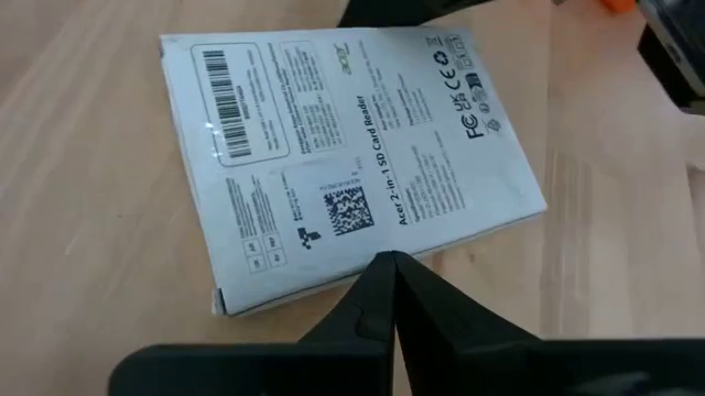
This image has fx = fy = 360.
- The point at (238, 62) is further than the point at (672, 376) by how much?
- 7.3 centimeters
- Which is nearest the camera out of the point at (263, 190) and the point at (521, 213)?
- The point at (263, 190)
- What is the depth value of the point at (184, 23)?
- 11.0 centimeters
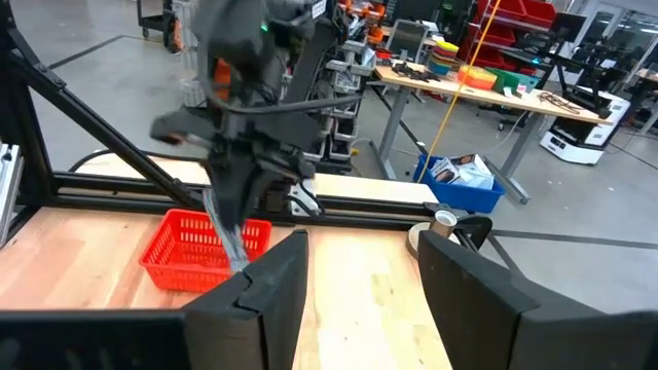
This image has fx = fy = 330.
- Which is nearest the camera out of the point at (404, 29) and the point at (486, 275)?
- The point at (486, 275)
- What is the depth value of the point at (90, 267)?
- 43.8 centimeters
